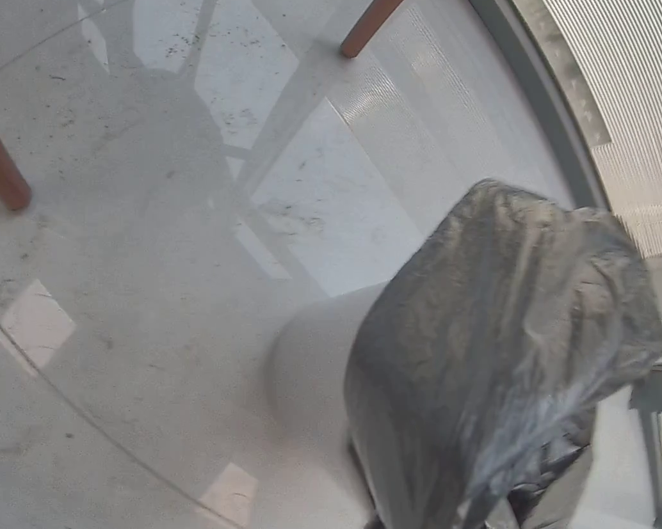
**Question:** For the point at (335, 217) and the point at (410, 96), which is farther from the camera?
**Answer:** The point at (410, 96) lies farther out.

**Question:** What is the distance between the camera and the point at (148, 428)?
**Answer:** Depth: 279 millimetres.

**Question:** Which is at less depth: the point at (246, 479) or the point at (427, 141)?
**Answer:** It looks like the point at (246, 479) is nearer.

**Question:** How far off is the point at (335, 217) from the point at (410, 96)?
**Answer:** Estimated: 263 millimetres.

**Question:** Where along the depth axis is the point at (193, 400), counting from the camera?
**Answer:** Maybe 304 millimetres.

